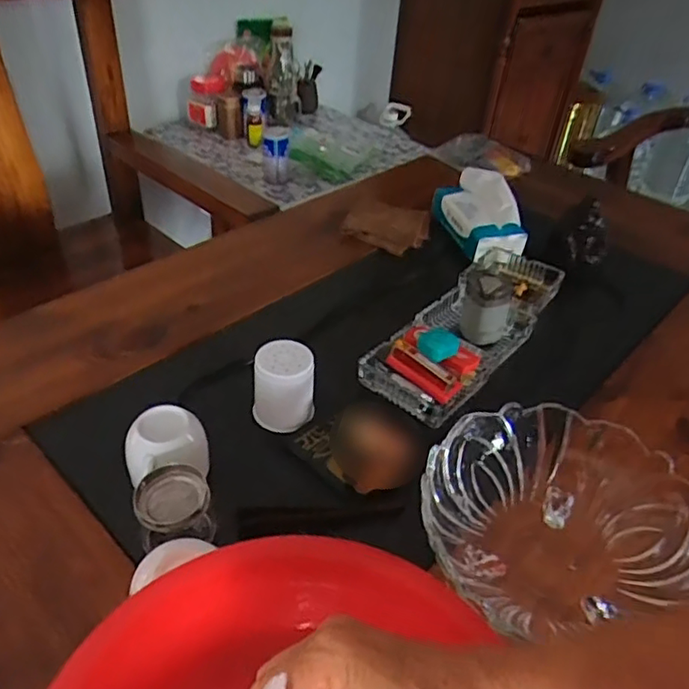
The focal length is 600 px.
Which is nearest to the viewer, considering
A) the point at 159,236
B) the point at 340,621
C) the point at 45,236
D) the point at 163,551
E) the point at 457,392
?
the point at 340,621

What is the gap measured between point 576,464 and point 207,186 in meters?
0.95

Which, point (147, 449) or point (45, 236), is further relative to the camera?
point (45, 236)

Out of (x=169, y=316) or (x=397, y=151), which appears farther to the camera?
(x=397, y=151)

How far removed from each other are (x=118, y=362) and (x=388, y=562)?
448mm

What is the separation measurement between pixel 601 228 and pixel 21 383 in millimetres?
843

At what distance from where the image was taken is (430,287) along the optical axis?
860mm

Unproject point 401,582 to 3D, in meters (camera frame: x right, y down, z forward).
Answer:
(0.041, 0.169, 0.427)

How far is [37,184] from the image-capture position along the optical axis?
1326 mm

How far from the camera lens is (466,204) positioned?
3.186 feet

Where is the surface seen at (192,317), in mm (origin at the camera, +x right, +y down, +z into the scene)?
(-206, -36, 813)

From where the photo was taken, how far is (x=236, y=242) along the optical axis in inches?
33.63

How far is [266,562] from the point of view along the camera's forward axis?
434mm

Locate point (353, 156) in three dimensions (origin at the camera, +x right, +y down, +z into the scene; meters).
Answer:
(0.023, -0.493, 1.575)

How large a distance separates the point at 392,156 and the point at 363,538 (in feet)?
4.04

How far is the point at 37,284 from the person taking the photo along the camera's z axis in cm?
136.7

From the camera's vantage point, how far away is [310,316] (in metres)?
0.81

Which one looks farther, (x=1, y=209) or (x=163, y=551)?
(x=1, y=209)

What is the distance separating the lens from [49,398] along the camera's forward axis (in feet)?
2.23

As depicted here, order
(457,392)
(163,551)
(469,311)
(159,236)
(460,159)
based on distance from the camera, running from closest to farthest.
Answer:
(163,551)
(457,392)
(469,311)
(460,159)
(159,236)

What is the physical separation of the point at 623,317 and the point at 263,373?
2.277 feet

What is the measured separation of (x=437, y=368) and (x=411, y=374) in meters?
0.03

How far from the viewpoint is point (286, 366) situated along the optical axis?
628 mm
